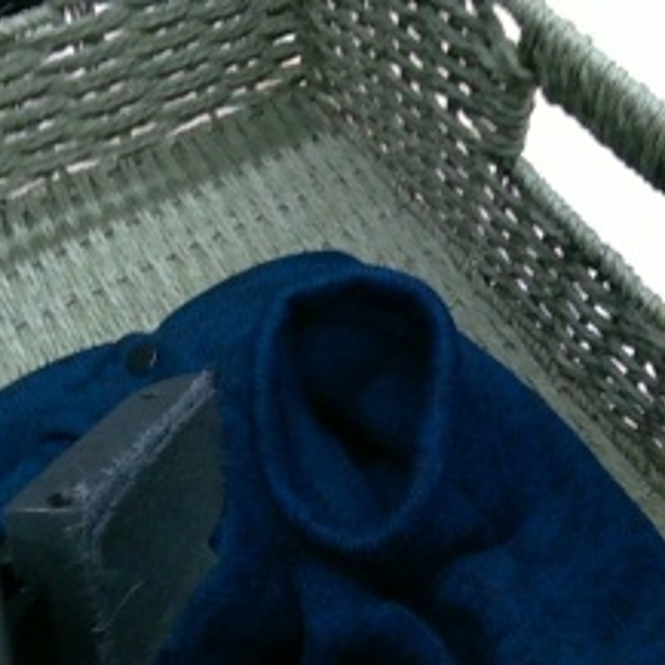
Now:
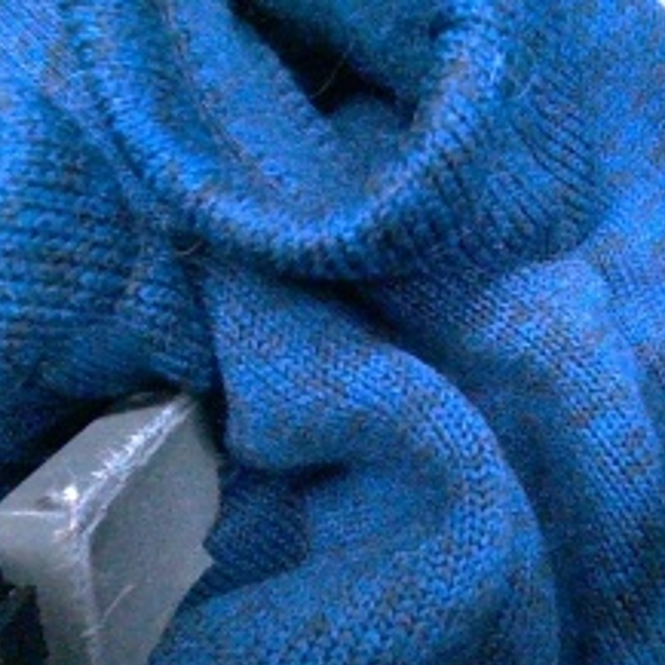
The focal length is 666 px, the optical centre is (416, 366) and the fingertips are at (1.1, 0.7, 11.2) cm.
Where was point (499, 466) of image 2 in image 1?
[449, 663]
